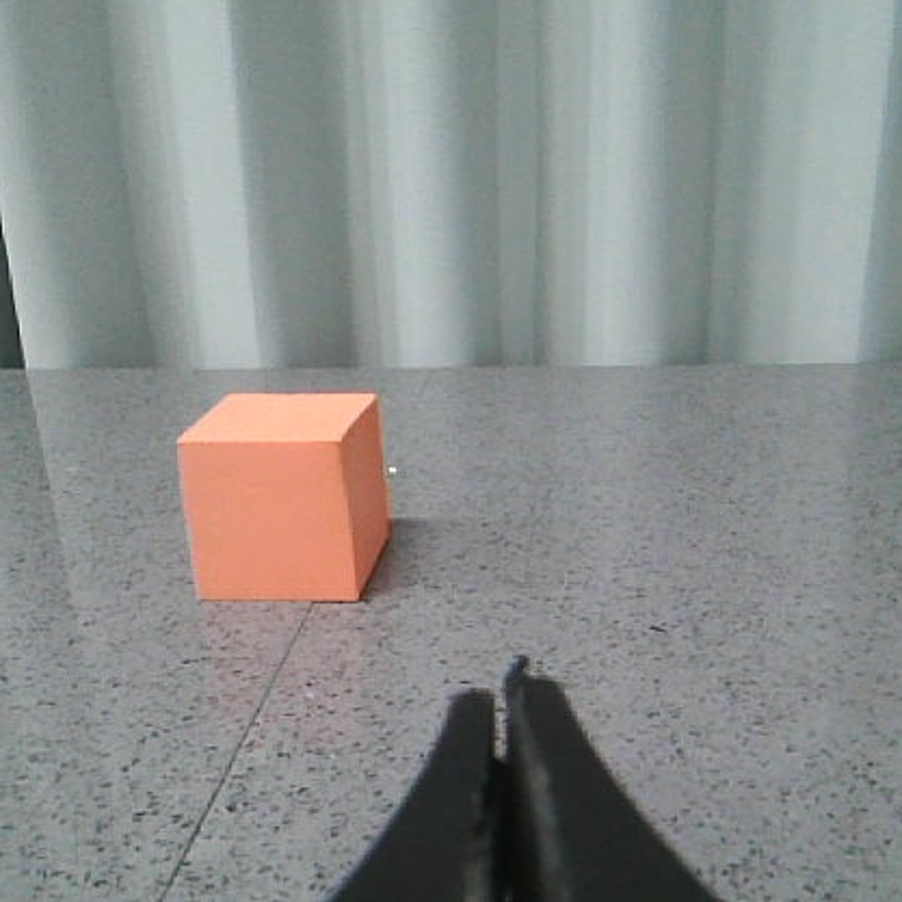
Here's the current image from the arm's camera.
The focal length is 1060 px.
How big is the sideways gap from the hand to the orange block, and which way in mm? Left 77mm
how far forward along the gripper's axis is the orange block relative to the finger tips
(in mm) 251mm
